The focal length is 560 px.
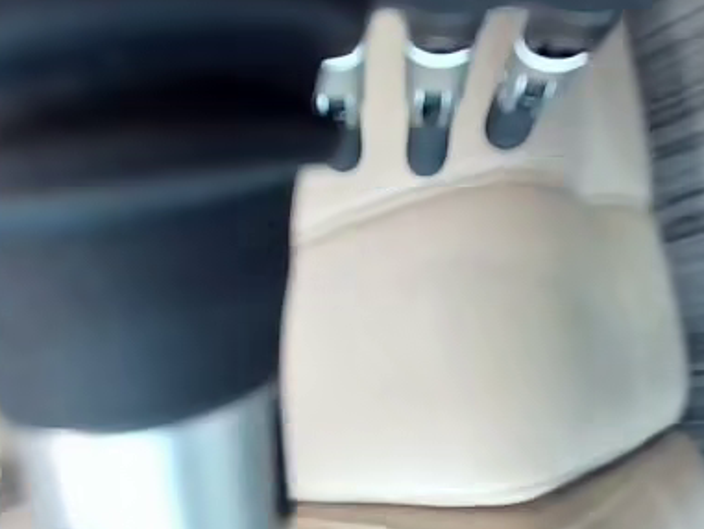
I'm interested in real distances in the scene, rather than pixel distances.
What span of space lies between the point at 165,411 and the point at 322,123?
40 millimetres

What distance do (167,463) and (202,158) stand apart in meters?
0.041

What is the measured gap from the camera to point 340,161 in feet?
0.442

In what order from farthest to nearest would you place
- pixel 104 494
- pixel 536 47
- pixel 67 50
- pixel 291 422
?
pixel 291 422 > pixel 536 47 > pixel 104 494 > pixel 67 50

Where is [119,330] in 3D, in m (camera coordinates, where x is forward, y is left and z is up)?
(0.062, 0.026, -0.007)

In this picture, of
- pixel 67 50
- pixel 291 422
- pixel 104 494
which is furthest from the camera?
pixel 291 422

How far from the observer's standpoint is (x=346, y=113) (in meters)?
0.130

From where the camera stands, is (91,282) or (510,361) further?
(510,361)

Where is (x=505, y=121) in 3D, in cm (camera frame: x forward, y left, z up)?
(15.6, -4.2, 3.9)

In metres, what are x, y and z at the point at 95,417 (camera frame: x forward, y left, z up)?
(0.067, 0.032, -0.019)

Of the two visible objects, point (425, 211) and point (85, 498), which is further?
point (425, 211)

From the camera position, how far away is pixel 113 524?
7.4 cm

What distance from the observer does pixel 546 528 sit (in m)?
0.324

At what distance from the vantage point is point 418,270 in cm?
34.6

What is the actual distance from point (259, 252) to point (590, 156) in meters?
0.400

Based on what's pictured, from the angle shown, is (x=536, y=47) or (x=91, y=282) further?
(x=536, y=47)

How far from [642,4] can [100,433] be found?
719 millimetres

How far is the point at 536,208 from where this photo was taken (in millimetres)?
351

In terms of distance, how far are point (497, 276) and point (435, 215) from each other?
0.175 ft

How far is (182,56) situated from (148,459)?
0.161ft

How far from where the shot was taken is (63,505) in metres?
0.075

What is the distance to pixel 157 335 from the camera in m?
0.064

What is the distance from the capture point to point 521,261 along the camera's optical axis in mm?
339
